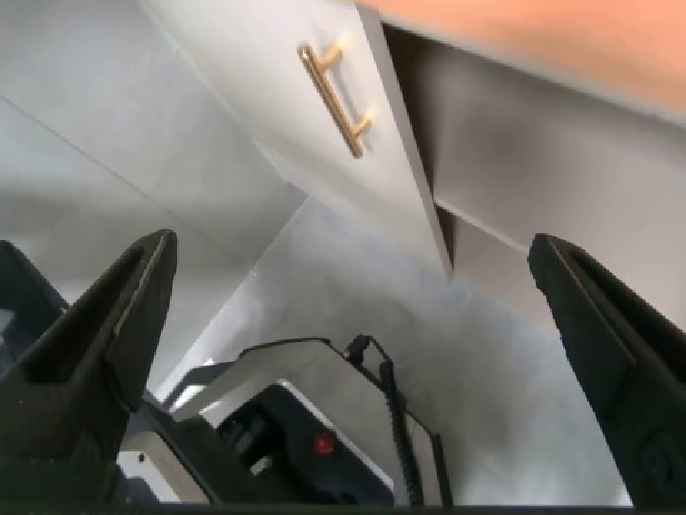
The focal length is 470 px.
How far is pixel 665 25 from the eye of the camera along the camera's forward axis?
19.6 centimetres

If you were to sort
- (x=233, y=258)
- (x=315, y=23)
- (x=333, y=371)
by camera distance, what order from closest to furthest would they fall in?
(x=315, y=23) → (x=333, y=371) → (x=233, y=258)

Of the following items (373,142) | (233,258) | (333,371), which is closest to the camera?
(373,142)

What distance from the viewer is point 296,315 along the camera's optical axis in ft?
3.527

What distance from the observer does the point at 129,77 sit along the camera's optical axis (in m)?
0.691

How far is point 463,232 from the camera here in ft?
2.887

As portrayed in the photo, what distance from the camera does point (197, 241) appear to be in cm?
99.7

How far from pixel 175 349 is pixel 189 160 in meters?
0.501

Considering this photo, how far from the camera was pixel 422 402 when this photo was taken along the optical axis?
93.6cm

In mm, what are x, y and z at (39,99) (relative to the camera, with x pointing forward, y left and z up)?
(628, 424, 221)

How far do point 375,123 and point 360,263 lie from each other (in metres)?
0.598

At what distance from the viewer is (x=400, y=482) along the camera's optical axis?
673mm

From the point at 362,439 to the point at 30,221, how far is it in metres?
0.624

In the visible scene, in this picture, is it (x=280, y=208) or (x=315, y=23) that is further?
(x=280, y=208)

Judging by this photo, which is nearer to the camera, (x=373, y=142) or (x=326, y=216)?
(x=373, y=142)

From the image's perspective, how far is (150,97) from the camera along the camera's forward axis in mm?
734

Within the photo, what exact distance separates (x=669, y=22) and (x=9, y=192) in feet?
2.619

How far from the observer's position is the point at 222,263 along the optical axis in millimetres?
1077

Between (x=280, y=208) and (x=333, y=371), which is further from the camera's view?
(x=280, y=208)

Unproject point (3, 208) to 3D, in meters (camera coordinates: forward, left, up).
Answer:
(0.684, 0.518, 0.075)

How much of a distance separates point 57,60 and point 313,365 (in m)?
0.565

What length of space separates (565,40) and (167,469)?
1.441ft

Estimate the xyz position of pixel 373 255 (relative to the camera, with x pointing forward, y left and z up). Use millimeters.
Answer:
(1033, -66, 4)
